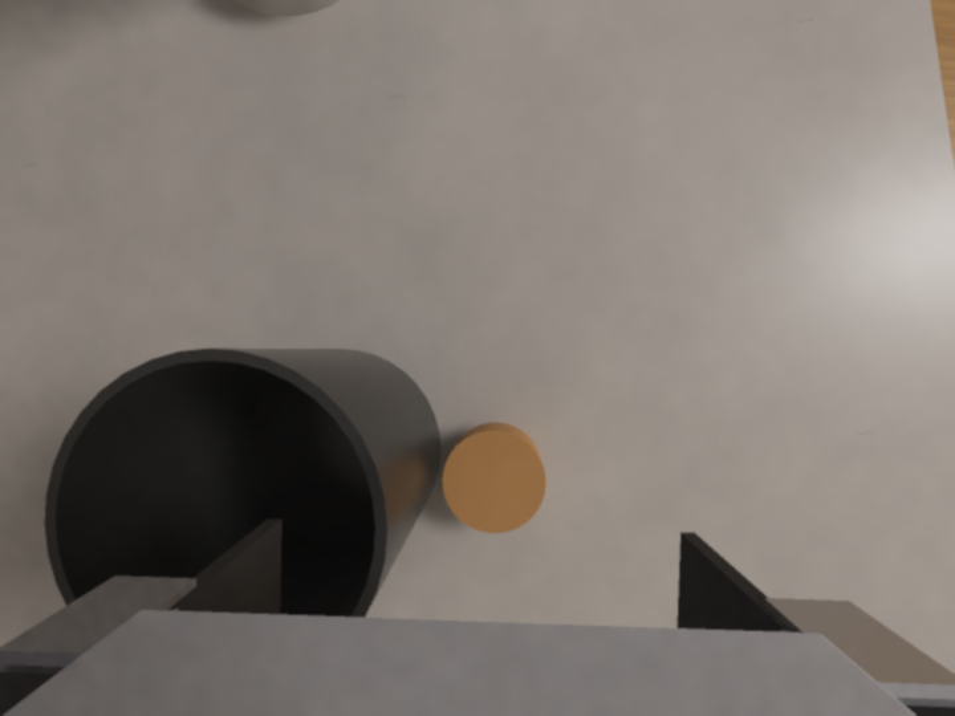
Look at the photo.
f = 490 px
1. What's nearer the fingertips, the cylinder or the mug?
The cylinder
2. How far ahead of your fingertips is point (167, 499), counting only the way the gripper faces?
Approximately 0.056 m
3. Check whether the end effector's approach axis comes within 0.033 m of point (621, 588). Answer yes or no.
No
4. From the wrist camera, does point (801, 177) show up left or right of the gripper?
Right
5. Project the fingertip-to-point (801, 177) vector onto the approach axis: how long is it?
Approximately 0.100 m
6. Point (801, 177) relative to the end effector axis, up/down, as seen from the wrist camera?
Up: 0.121 m
